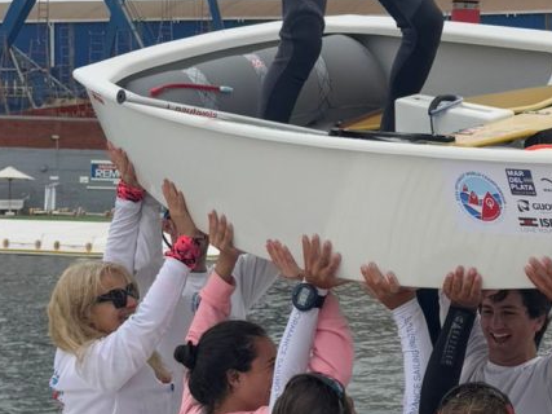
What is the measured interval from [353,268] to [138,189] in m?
1.26

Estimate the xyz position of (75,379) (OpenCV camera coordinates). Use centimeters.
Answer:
(-60, 52, 386)

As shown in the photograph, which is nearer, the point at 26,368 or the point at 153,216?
the point at 153,216

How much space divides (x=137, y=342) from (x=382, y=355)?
16142mm

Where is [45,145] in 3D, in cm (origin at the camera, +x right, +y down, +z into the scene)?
(-850, -224, 4861)

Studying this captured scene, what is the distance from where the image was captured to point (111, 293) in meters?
3.87

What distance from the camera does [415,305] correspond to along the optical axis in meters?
3.27

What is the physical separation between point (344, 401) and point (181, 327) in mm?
1341

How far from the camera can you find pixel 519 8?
193 ft

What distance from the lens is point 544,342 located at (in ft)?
63.9

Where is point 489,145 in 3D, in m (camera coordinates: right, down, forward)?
(0.63, -0.18, 3.71)

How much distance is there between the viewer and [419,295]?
13.6ft

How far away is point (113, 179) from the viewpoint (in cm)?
4820

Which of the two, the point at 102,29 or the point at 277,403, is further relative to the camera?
the point at 102,29

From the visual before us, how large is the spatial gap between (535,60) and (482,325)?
207 centimetres

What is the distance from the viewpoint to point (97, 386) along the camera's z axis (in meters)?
3.81

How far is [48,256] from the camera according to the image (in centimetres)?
3647

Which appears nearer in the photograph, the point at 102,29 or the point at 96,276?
the point at 96,276

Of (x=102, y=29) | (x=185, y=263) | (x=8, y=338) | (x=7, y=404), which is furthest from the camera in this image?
(x=102, y=29)

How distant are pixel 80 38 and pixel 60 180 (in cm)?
2014

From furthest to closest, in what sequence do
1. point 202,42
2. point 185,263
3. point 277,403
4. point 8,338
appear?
point 8,338, point 202,42, point 185,263, point 277,403

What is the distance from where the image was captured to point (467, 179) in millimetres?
2901

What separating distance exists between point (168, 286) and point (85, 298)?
29cm
